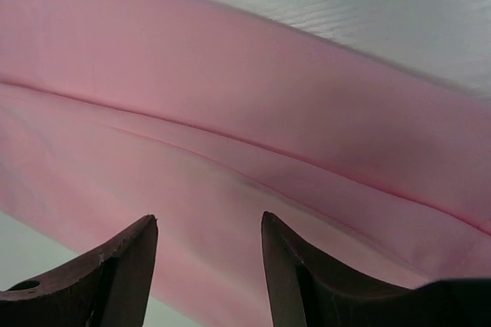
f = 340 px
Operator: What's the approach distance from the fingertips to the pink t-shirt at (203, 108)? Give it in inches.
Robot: 2.3 inches.
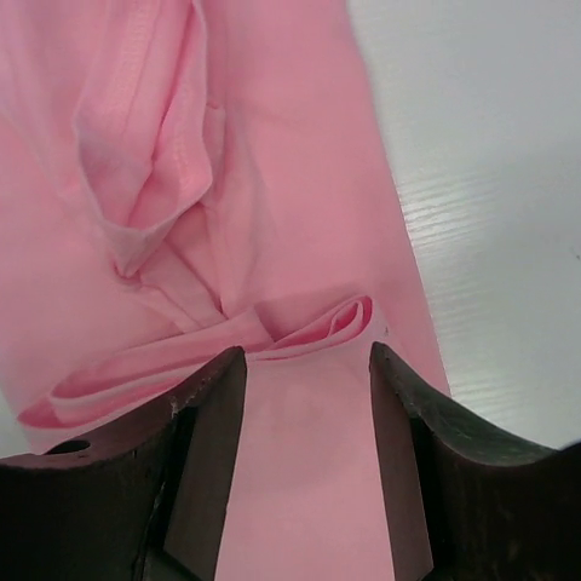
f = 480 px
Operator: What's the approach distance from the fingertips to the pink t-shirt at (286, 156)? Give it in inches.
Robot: 4.9 inches.
